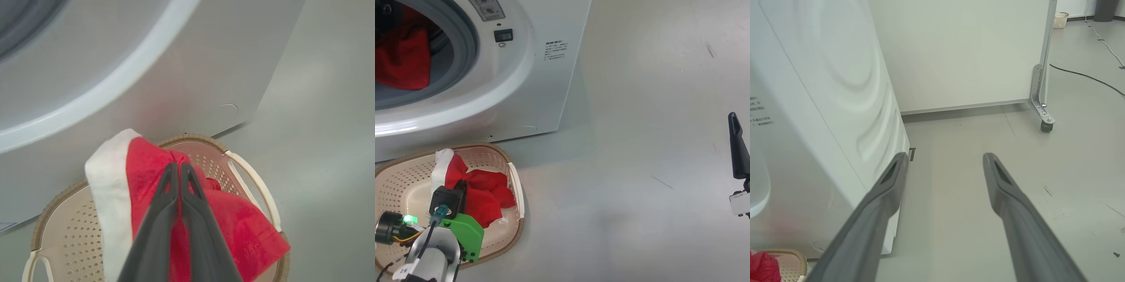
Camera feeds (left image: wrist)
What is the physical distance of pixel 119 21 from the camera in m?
0.155

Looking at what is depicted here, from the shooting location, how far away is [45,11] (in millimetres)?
139

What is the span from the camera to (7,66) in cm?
15.5

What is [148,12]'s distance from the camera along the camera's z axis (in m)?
0.154

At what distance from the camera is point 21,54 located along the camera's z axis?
0.153 metres

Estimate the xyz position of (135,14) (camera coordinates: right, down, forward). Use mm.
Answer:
(-42, -102, 153)

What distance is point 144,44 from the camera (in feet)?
0.587

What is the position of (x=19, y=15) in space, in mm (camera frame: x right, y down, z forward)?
(-123, -93, 133)

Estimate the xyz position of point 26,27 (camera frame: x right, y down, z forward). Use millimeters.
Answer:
(-125, -89, 142)

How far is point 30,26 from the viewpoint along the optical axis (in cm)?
14.2

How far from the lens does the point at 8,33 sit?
5.49 inches

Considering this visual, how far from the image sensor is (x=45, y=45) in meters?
0.155
